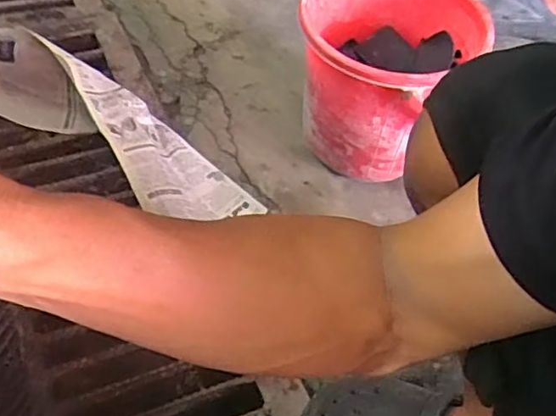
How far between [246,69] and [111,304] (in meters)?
0.822

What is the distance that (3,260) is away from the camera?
0.220 meters

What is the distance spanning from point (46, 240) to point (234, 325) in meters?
0.100

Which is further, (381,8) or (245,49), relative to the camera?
(245,49)

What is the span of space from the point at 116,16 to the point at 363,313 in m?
0.977

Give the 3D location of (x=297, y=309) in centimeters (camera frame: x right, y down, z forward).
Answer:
(1.0, 5.1, 30.1)

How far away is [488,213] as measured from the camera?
292 mm

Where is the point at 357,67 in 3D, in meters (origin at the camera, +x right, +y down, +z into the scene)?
(0.092, -0.162, 0.689)

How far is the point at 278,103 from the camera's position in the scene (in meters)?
0.982

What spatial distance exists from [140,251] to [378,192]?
0.654 meters

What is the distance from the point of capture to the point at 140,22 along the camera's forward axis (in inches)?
44.35

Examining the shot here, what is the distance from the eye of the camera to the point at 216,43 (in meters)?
1.078

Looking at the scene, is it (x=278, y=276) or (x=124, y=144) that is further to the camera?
(x=124, y=144)

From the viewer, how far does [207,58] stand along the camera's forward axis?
105.3 centimetres

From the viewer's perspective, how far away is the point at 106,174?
896 mm

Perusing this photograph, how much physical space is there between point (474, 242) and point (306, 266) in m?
0.083

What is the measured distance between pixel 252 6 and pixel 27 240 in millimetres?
980

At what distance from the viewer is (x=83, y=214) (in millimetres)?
240

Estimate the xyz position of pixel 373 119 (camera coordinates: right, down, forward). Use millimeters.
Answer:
(122, -112, 765)

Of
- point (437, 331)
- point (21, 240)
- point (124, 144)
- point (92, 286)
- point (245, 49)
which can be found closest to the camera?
point (21, 240)

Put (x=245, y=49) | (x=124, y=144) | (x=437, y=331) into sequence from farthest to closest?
(x=245, y=49) → (x=124, y=144) → (x=437, y=331)

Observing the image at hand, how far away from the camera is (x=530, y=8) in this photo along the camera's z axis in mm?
1129

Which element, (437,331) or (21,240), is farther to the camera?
(437,331)
